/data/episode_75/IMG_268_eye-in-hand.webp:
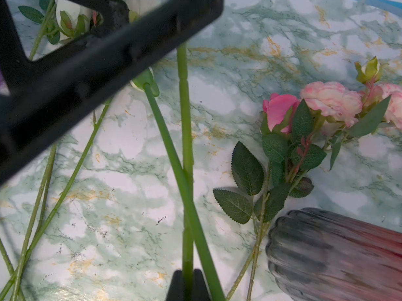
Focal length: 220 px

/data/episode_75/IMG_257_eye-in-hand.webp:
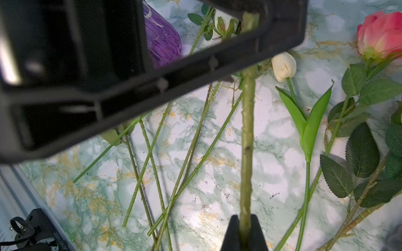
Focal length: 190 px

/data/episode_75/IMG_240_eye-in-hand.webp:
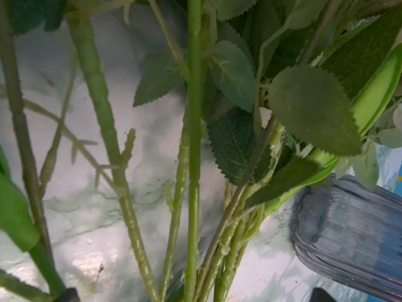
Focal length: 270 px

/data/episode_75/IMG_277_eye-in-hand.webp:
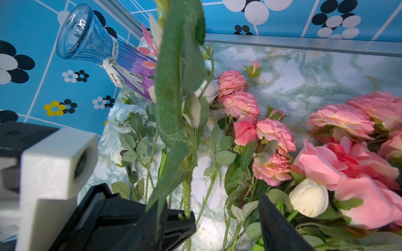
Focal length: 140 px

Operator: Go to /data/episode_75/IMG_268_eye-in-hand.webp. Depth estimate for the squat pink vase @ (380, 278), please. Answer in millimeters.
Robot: 152 mm
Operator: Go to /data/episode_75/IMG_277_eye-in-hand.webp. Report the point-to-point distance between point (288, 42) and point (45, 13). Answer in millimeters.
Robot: 643 mm
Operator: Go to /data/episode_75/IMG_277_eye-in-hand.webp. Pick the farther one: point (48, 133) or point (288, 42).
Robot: Point (288, 42)
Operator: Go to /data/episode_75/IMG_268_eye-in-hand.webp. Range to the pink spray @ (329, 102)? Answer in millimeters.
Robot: 287 mm
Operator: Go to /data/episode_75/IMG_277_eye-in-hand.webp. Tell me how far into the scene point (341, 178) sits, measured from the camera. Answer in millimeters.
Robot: 166 mm
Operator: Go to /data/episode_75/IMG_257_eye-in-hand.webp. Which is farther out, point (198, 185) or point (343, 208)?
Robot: Point (198, 185)
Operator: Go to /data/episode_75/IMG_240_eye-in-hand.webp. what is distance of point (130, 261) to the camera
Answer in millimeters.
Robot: 158 mm
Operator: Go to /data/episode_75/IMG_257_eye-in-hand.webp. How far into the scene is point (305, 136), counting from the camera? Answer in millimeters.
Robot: 248 mm
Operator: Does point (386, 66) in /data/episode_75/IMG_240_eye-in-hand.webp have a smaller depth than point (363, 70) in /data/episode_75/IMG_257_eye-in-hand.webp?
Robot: Yes
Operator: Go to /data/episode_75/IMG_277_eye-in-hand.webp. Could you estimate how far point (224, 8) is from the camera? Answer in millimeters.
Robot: 343 mm
